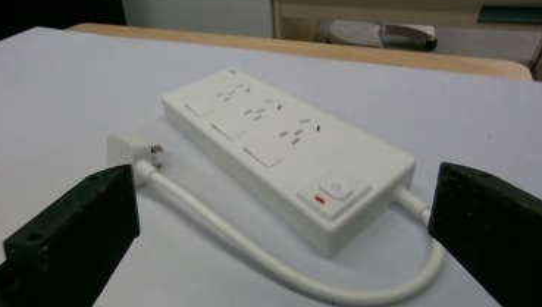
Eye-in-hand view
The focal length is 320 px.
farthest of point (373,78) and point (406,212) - point (373,78)
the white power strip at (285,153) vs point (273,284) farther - the white power strip at (285,153)
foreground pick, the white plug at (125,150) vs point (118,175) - point (118,175)
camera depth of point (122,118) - 32.0 centimeters
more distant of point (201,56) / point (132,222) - point (201,56)
